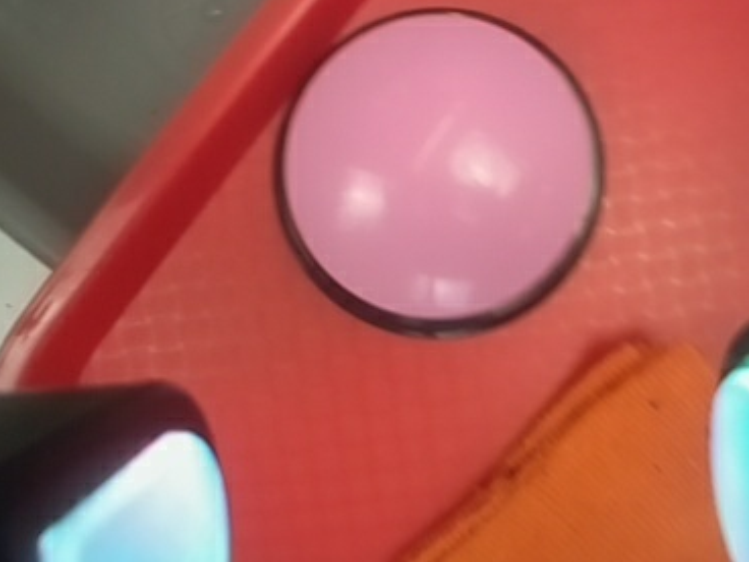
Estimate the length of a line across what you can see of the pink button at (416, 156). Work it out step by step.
Real size ≈ 7.2 cm
Edge pixels: (313, 73), (563, 273)
Size in the image = √((563 − 313)² + (273 − 73)²) = 320 px
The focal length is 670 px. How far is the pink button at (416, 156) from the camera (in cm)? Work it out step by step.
Distance = focal length × real size ÷ size in the image = 670 × 7.2 ÷ 320 = 15.1 cm
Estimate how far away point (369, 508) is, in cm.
17.9
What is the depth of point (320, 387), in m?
0.180
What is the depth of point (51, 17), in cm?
23.3
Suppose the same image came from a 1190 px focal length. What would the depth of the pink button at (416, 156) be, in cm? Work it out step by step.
Distance = focal length × real size ÷ size in the image = 1190 × 7.2 ÷ 320 = 26.8 cm
